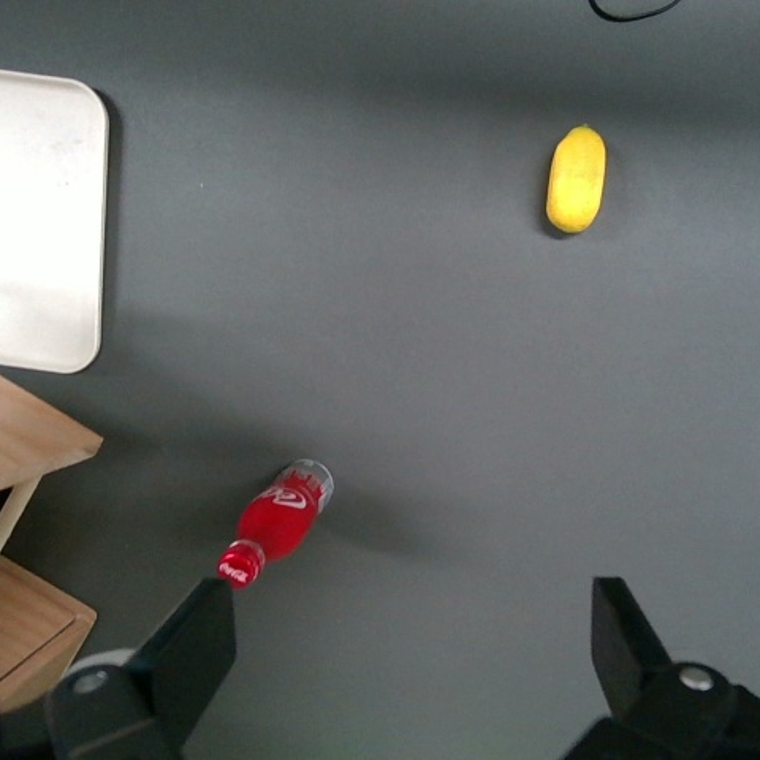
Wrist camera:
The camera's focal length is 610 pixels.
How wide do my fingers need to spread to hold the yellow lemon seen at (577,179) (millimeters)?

To grasp the yellow lemon seen at (577,179), the gripper must open about 50 millimeters.

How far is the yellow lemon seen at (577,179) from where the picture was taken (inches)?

The camera is separated from the yellow lemon seen at (577,179) by 20.1 inches.

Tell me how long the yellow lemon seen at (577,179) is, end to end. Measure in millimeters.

The longest visible dimension of the yellow lemon seen at (577,179) is 90 millimeters.

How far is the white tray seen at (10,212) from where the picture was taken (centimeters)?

Seen from the camera, the white tray seen at (10,212) lies at a depth of 56.9 centimeters.

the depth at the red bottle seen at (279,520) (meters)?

The red bottle seen at (279,520) lies at roughly 0.478 meters from the camera.

